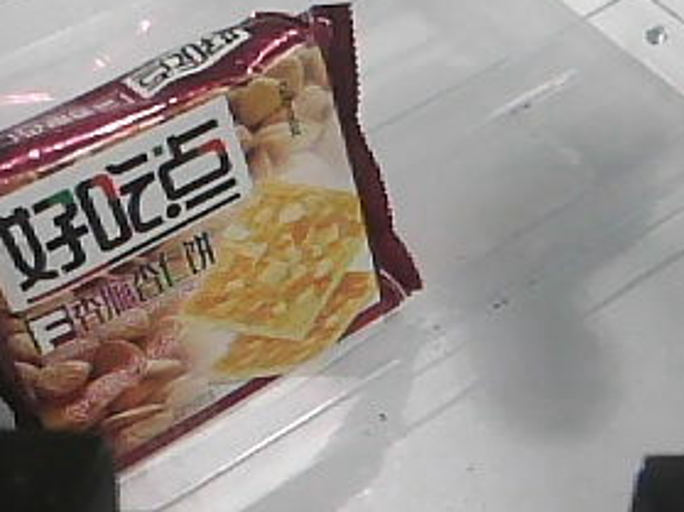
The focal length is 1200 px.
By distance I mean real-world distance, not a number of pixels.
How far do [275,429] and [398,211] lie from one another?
110mm

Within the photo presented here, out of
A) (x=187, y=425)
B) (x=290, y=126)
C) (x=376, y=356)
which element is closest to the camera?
(x=290, y=126)

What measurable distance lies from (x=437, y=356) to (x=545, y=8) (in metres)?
0.203

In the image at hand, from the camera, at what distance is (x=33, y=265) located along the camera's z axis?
34.0 cm

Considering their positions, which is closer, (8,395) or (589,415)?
(8,395)

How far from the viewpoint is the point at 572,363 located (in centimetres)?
43.3

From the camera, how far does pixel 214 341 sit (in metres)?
0.390

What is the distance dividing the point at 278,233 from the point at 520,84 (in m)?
0.188

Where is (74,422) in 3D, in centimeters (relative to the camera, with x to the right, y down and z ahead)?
(-8.3, 5.2, 38.0)

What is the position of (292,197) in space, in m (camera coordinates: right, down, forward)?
(-0.015, -0.019, 0.380)

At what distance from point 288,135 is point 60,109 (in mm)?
67

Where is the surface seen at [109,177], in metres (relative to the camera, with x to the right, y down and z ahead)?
(-0.065, -0.022, 0.341)

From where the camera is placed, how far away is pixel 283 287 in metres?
0.395

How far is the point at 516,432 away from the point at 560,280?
0.229ft

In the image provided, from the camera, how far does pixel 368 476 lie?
410 millimetres

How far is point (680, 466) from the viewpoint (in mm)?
108

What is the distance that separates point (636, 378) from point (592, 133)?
0.123 metres

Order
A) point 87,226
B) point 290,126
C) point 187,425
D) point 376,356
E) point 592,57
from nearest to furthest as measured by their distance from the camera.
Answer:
point 87,226, point 290,126, point 187,425, point 376,356, point 592,57

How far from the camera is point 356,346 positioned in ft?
1.449

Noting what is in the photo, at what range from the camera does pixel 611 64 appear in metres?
0.532

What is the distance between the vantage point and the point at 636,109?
20.20 inches

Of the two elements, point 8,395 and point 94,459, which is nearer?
point 94,459

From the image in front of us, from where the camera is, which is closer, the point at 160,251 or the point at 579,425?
the point at 160,251
